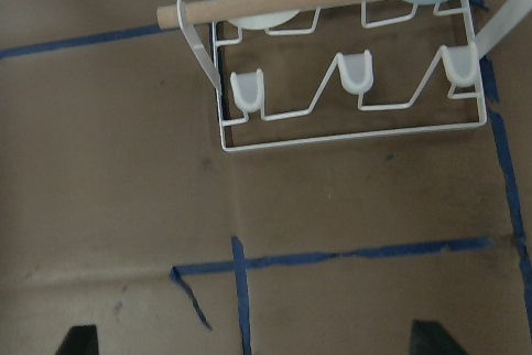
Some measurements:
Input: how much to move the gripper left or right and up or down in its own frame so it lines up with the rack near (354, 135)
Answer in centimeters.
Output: right: 11.3 centimeters / up: 3.8 centimeters
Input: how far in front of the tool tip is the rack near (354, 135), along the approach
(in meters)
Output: 0.306 meters
